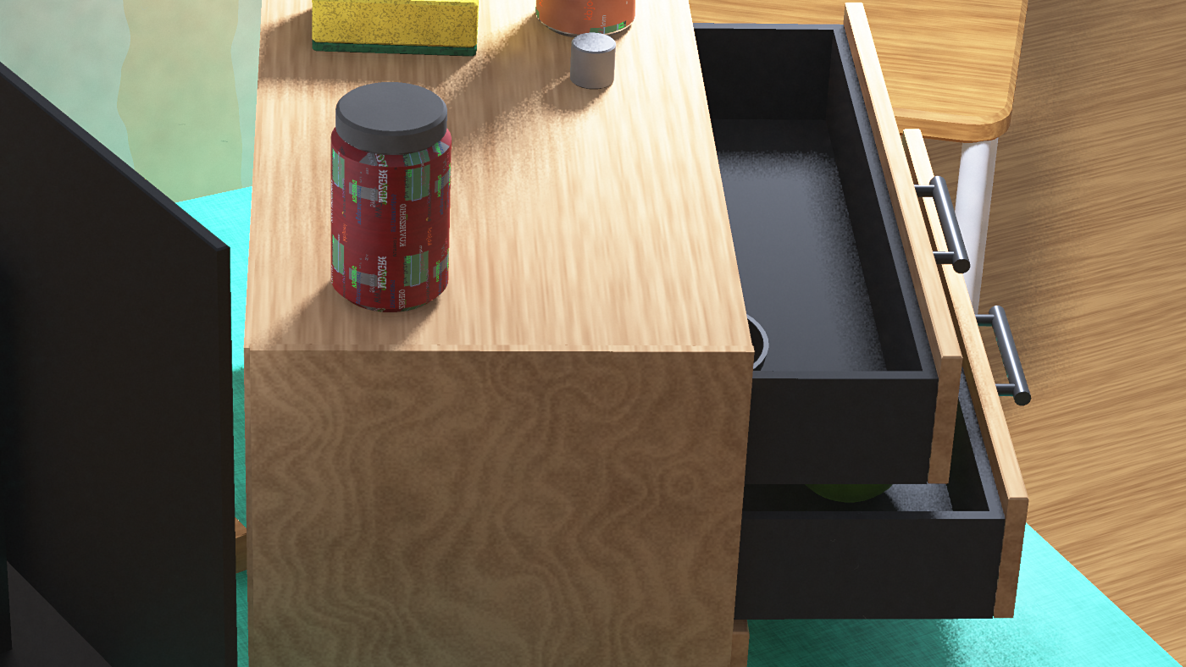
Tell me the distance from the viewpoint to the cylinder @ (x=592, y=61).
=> 2.17 m
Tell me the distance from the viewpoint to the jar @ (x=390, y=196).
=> 1.89 m
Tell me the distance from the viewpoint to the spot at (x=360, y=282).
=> 1.92 m
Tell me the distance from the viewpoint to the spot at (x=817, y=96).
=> 2.35 m
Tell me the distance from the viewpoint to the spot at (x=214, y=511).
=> 1.83 m
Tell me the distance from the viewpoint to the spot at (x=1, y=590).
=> 2.10 m
